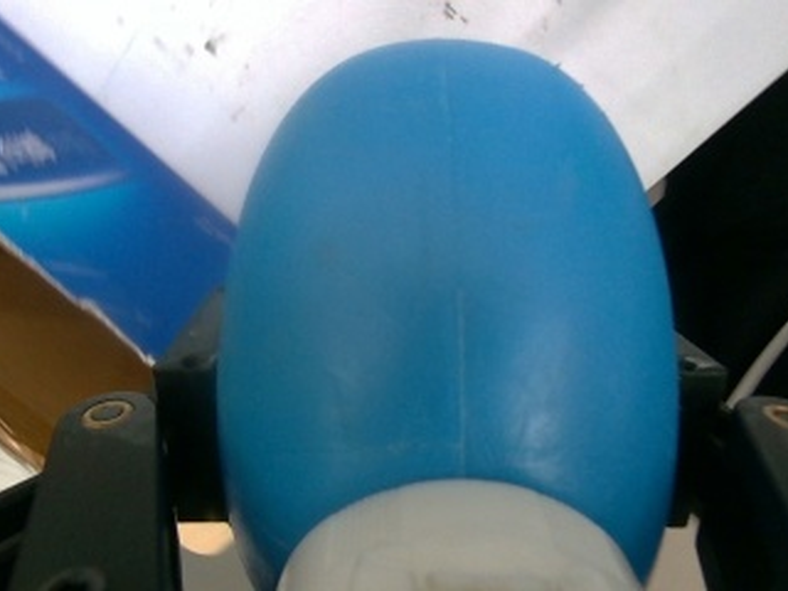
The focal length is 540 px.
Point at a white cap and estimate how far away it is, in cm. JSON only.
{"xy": [442, 535], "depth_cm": 5.2}
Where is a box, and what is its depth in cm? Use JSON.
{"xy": [33, 249], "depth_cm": 21.6}
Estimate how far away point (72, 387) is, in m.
0.298
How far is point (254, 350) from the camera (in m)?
0.068
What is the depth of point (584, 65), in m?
0.309
